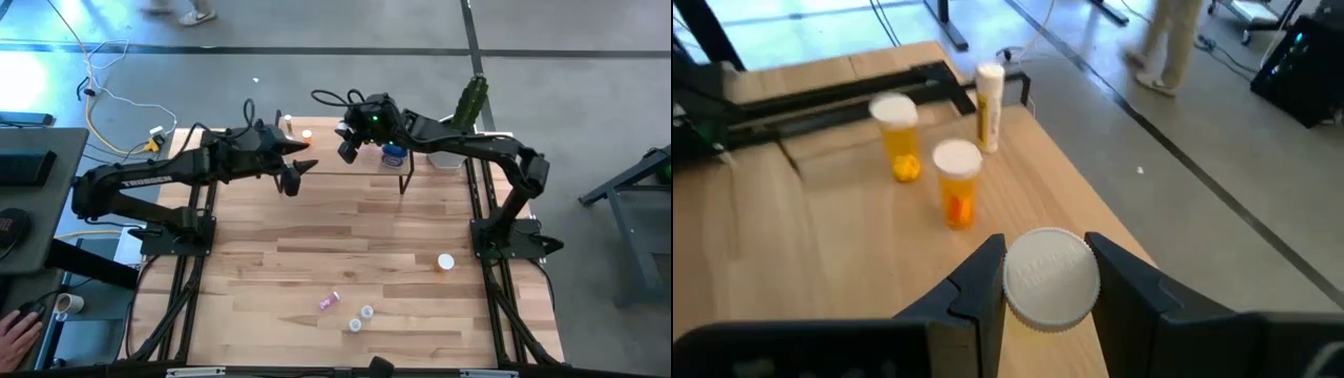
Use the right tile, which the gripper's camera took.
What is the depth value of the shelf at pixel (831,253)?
21.2 centimetres
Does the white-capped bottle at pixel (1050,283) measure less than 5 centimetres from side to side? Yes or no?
Yes
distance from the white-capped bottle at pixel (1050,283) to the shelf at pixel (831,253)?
17.8 centimetres
